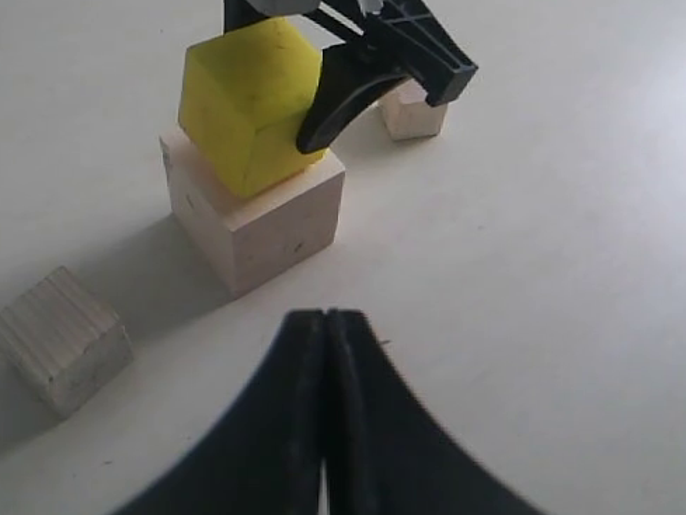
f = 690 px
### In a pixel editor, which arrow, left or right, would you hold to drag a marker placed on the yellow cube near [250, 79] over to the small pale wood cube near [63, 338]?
Left.

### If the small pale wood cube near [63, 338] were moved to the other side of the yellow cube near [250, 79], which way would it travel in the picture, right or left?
Right.

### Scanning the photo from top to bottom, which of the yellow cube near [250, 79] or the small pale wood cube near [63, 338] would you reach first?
The yellow cube.

